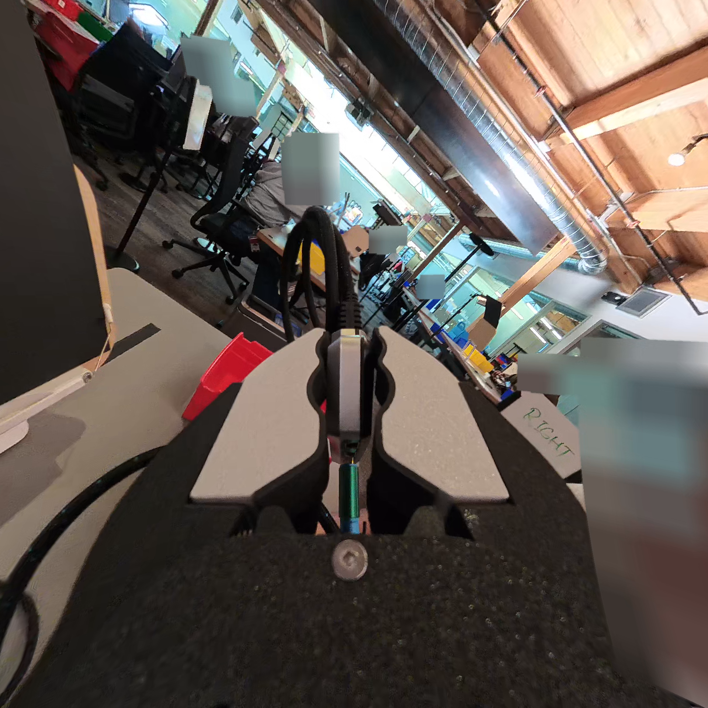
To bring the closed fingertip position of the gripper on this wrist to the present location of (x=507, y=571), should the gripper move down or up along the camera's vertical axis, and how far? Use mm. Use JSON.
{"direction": "down", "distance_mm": 45}

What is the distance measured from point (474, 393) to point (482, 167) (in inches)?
186.73

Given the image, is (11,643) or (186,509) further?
(11,643)

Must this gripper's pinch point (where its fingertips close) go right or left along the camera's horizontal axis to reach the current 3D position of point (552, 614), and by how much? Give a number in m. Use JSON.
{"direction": "right", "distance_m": 0.030}

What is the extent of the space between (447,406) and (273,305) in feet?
7.617

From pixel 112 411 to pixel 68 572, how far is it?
21.8 cm

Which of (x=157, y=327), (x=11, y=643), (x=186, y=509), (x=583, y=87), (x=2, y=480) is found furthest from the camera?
(x=583, y=87)

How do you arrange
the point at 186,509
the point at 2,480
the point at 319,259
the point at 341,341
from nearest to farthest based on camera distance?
the point at 186,509 < the point at 341,341 < the point at 2,480 < the point at 319,259

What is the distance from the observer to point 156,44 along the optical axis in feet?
9.697

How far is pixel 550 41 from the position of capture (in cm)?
280.4

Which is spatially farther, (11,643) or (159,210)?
(159,210)

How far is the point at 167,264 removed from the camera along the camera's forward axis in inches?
84.57

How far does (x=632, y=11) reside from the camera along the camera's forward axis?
7.107 feet

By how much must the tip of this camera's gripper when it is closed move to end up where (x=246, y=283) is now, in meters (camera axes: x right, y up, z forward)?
(-0.945, 0.607, 2.463)

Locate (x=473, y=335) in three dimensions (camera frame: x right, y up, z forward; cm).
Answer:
(113.9, 17.4, 282.8)

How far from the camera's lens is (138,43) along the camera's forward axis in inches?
70.37

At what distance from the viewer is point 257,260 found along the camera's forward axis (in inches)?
88.22

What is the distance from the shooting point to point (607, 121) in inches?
100.21

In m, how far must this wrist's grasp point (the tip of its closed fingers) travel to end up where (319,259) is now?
1.798

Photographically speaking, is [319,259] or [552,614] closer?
[552,614]

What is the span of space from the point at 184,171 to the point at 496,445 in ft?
16.428

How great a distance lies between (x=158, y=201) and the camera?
2822 mm

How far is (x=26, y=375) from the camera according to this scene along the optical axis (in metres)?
0.279

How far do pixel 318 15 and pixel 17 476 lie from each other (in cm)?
745.0

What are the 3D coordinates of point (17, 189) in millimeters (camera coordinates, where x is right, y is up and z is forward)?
(-289, 141, 255)

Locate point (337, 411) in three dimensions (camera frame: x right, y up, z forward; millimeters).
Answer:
(-6, -22, 111)

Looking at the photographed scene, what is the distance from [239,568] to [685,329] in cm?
514.5
